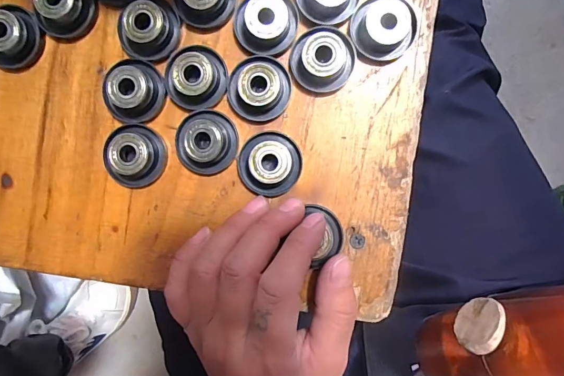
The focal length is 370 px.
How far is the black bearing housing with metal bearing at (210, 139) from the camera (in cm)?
19.1
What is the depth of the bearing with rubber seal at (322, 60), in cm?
18.9
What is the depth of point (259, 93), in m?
0.183
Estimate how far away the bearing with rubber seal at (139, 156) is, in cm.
19.3
